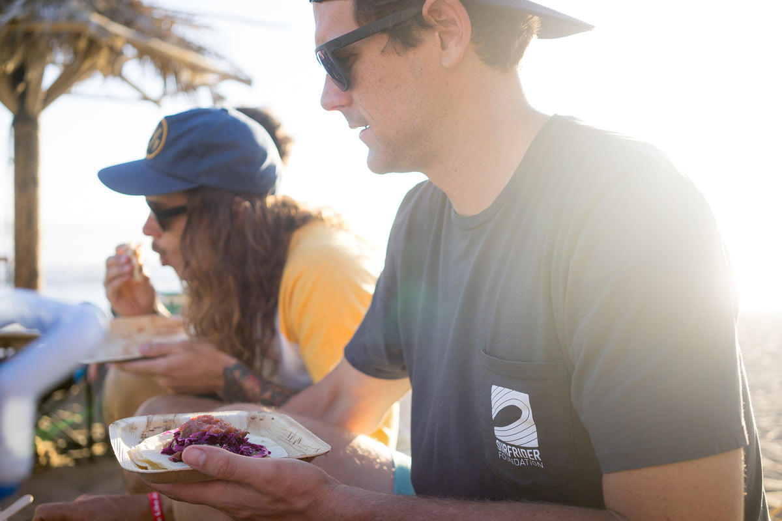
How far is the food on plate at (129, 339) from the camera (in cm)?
112.3
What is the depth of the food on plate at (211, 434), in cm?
60.9
